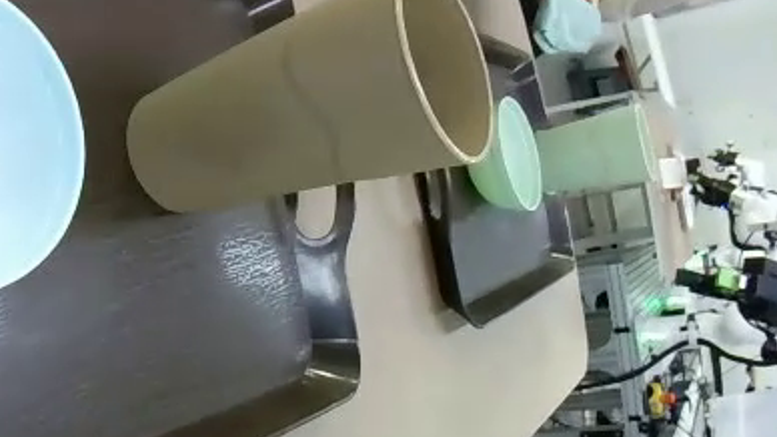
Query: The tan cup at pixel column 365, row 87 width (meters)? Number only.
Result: 0.076
